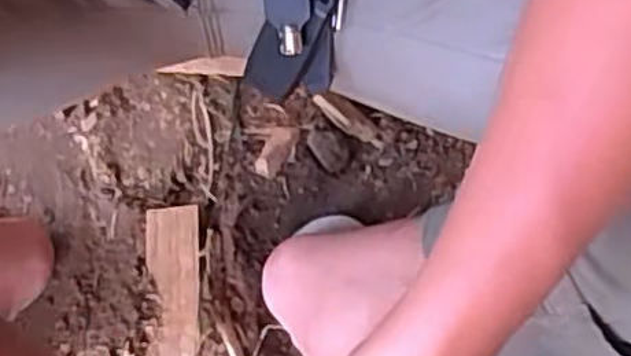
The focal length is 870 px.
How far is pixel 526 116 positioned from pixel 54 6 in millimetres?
224

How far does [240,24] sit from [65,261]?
11.05 inches

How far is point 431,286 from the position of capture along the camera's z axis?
12.35 inches

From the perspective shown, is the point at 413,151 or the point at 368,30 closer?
the point at 368,30

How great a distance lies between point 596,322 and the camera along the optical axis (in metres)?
0.418

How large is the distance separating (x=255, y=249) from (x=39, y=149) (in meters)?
0.186

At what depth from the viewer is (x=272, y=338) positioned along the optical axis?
60.0cm

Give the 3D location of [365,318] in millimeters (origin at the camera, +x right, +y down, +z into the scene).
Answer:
(29, 81, 509)

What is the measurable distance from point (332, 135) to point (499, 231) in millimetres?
344

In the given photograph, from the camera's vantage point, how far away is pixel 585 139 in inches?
11.70

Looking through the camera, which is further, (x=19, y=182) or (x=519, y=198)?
(x=19, y=182)

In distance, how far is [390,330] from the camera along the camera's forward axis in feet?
1.045

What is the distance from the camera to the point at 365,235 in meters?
0.526

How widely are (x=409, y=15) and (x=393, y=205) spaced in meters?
0.264

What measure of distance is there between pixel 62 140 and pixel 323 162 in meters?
0.200

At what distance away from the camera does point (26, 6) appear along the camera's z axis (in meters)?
0.392

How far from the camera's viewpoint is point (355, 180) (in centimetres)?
65.2

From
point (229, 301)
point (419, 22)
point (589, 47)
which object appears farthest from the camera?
point (229, 301)

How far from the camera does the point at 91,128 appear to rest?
0.650m

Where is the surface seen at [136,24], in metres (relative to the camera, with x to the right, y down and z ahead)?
(-0.087, -0.075, 0.417)

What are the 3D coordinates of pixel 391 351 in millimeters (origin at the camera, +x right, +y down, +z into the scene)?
(27, 62, 315)

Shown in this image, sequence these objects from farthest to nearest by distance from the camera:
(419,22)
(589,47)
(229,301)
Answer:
(229,301) > (419,22) > (589,47)
